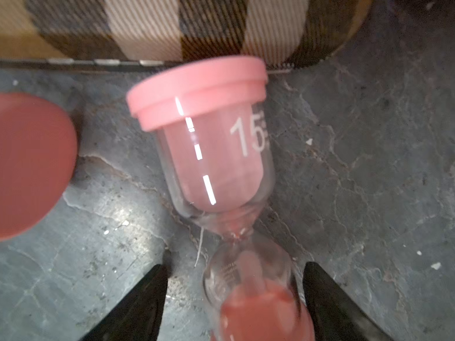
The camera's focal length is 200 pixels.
Operator: L/R offset to the checked pouch at column 198, row 27 from the tips?
Robot: 0.9 cm left
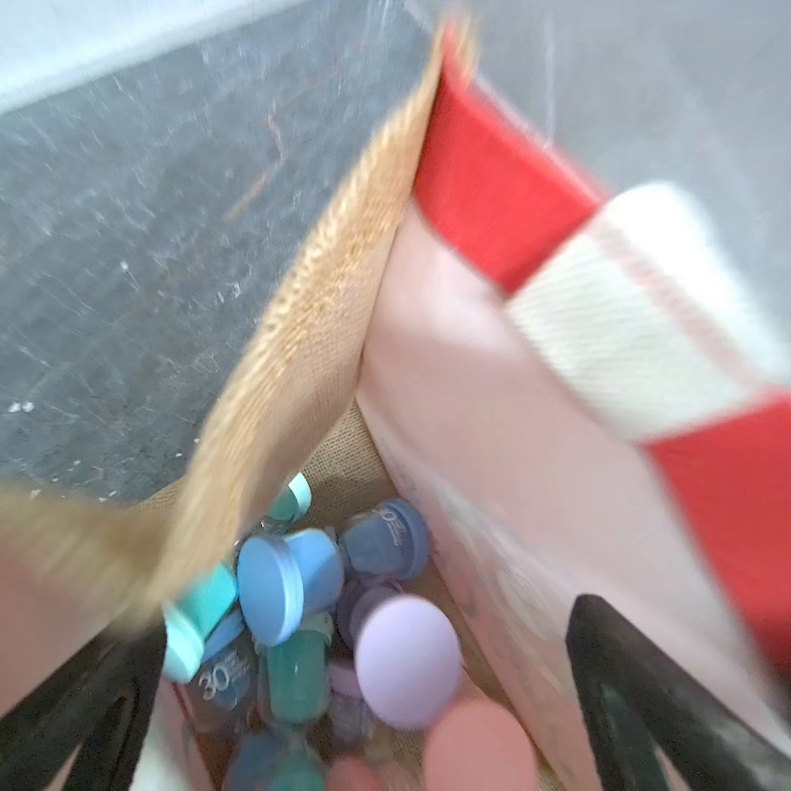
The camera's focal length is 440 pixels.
Operator: L/R offset to the lilac hourglass at column 409, row 660 from the tips?
Robot: 1.7 cm right
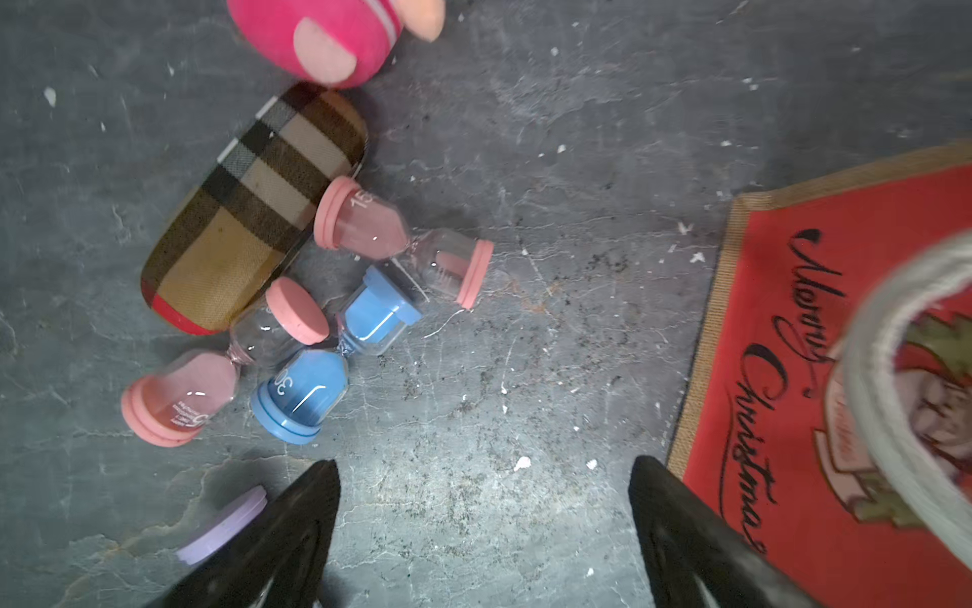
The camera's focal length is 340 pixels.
Operator: L/R offset to the plaid case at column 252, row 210 from the tips?
Robot: 13.3 cm left
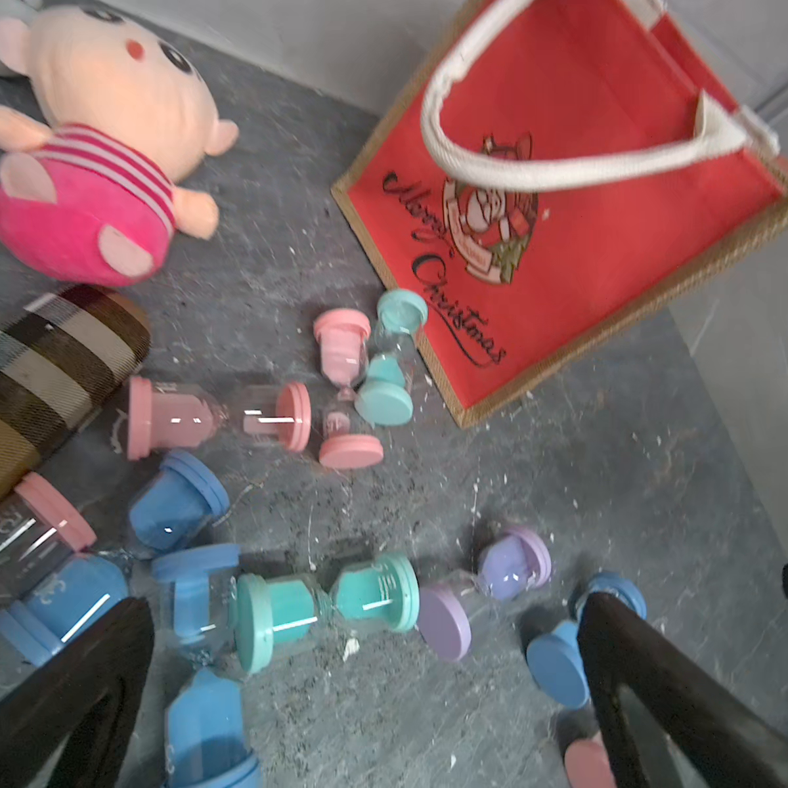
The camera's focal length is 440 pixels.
Operator: L/R offset to the teal hourglass at column 326, row 608 from the tips?
Robot: 2.4 cm left
